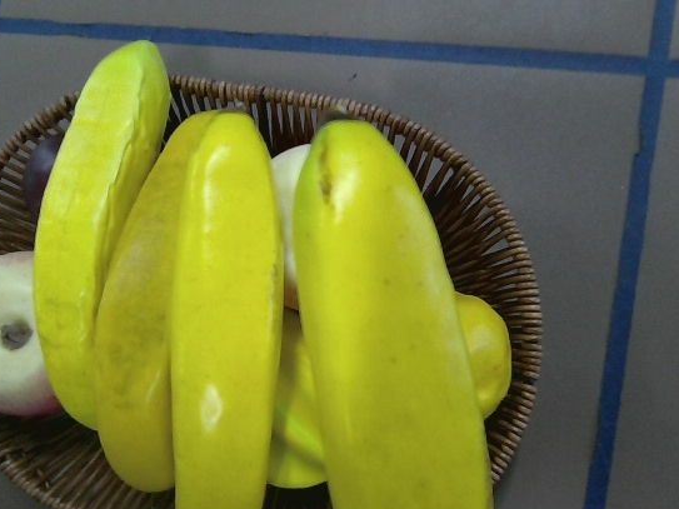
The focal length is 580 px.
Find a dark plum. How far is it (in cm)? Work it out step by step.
Position in the image: (43, 156)
Edges: (27, 206), (49, 137)
Span in pixels = sqrt((49 - 27)^2 + (206 - 137)^2) = 72 px
True span ≈ 3.7 cm
Distance from the camera = focal length * true span / span in pixels = 580 * 3.7 / 72 = 29.8 cm
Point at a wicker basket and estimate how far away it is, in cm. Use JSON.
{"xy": [49, 455], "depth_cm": 30.8}
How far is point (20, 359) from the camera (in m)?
0.26
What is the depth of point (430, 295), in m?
0.13
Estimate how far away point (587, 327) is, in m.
0.30
